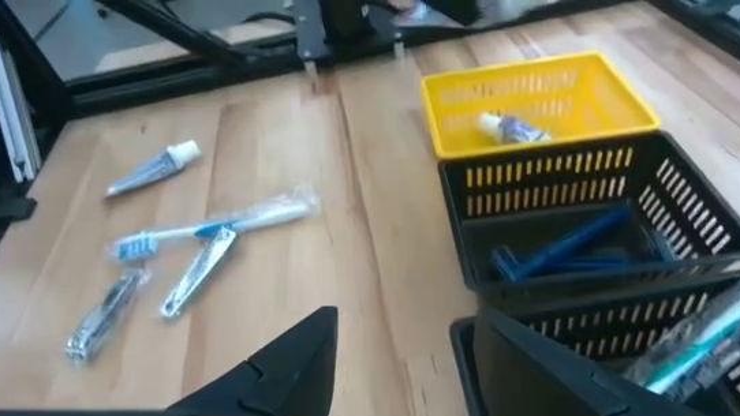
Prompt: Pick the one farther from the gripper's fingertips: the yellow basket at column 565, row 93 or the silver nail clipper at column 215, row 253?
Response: yellow basket

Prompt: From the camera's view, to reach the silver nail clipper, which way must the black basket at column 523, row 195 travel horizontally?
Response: left

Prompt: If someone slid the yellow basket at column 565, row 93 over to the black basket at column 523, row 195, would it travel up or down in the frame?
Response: down

